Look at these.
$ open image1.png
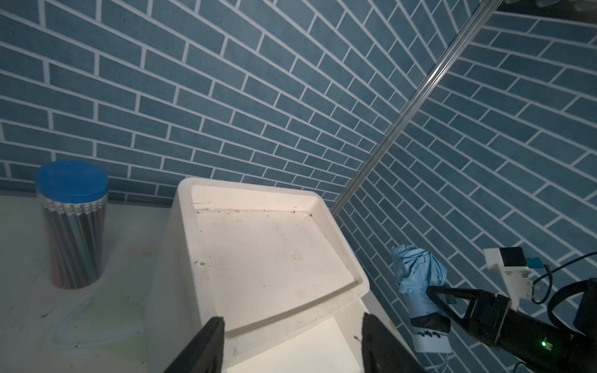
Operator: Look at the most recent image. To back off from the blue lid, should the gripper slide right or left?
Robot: right
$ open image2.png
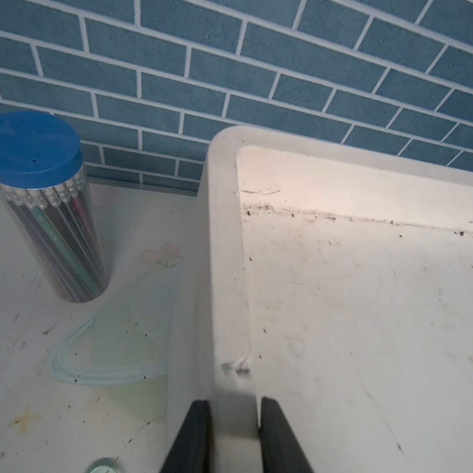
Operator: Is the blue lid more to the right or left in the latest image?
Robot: left
